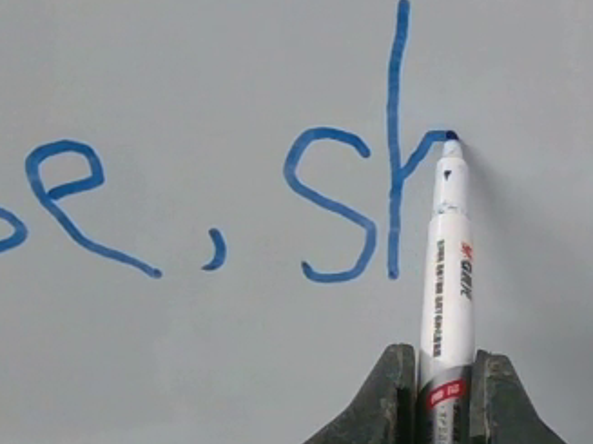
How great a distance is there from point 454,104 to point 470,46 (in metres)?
0.015

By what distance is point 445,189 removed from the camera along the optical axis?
0.174 metres

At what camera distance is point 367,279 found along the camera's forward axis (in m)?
0.217

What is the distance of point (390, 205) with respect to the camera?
0.205m

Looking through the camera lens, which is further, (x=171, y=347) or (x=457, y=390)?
(x=171, y=347)

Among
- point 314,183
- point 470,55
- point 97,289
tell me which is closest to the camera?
point 470,55

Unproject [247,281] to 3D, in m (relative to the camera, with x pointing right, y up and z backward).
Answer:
(-0.012, -0.016, -0.220)

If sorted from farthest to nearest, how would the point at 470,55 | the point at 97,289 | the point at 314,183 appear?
1. the point at 97,289
2. the point at 314,183
3. the point at 470,55

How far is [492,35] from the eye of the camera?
0.180 m

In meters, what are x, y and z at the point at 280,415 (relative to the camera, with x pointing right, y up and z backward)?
(-0.004, -0.059, -0.243)

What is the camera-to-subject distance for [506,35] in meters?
0.179

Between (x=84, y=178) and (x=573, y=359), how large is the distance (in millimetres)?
143

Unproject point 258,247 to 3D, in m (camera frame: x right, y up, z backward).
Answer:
(-0.009, -0.007, -0.214)

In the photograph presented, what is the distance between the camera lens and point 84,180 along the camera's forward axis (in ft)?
0.684

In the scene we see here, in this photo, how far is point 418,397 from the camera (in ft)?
0.426

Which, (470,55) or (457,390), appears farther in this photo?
(470,55)

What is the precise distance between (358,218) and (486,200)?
3.4 cm

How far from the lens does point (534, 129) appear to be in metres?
0.190

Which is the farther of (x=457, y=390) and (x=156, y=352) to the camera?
(x=156, y=352)

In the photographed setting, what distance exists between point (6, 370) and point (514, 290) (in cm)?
14.2

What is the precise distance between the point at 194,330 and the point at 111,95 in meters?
0.069

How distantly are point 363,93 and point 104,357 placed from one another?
0.107 meters

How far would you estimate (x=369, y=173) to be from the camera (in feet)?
0.657
